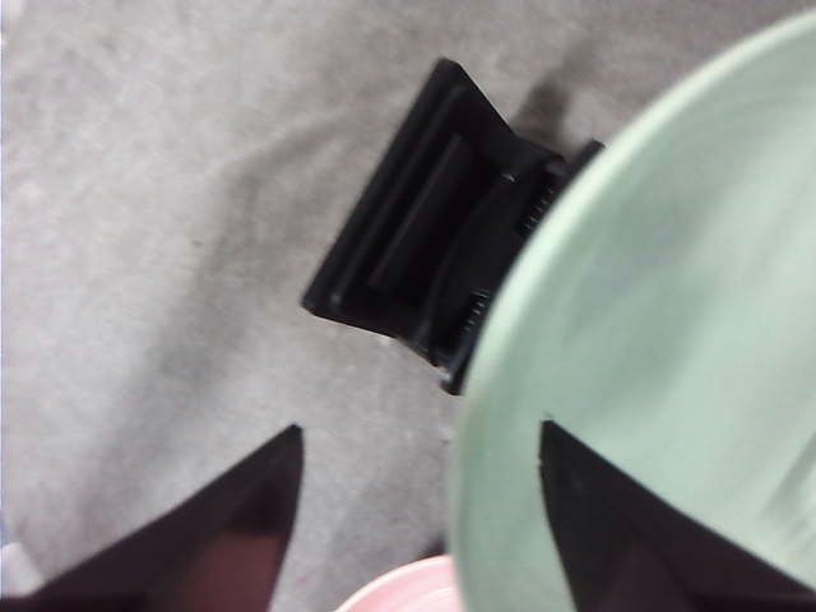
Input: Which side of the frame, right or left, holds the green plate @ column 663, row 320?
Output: right
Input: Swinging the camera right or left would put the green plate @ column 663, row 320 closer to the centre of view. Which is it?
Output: right
